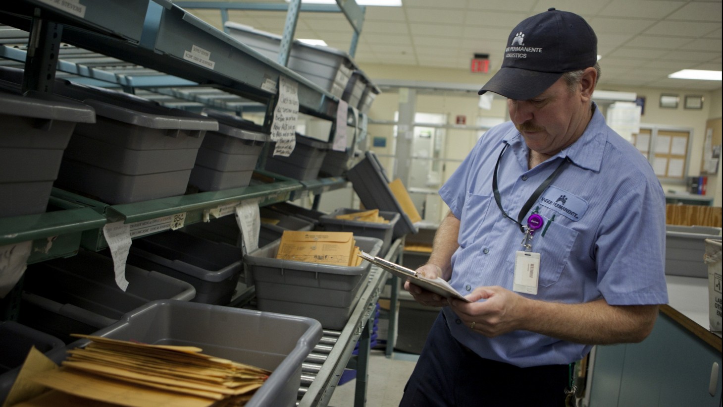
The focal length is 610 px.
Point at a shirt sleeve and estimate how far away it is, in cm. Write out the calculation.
Position in the image: (634, 249)
Edge pixels: (627, 304), (641, 184)
Size in the image = √((641 − 627)² + (304 − 184)²) = 121 px
True size ≈ 26.2 cm
Distance = focal length × true size ÷ size in the image = 610 × 26.2 ÷ 121 = 132.1 cm
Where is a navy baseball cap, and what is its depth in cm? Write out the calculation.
Position in the image: (543, 54)
Edge pixels: (479, 93), (588, 24)
Size in the image = √((588 − 479)² + (93 − 24)²) = 129 px
True size ≈ 29.2 cm
Distance = focal length × true size ÷ size in the image = 610 × 29.2 ÷ 129 = 138.1 cm
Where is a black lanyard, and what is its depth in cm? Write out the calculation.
Position in the image: (531, 197)
Edge pixels: (499, 209), (568, 157)
Size in the image = √((568 − 499)² + (209 − 157)²) = 86 px
True size ≈ 20.5 cm
Distance = focal length × true size ÷ size in the image = 610 × 20.5 ÷ 86 = 145.4 cm
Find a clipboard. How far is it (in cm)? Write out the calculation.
Position in the image: (414, 277)
Edge pixels: (359, 253), (469, 300)
Size in the image = √((469 − 359)² + (300 − 253)²) = 120 px
True size ≈ 25.3 cm
Distance = focal length × true size ÷ size in the image = 610 × 25.3 ÷ 120 = 128.6 cm
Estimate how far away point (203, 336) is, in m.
1.33
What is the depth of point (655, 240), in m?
1.31
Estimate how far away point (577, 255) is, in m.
1.40
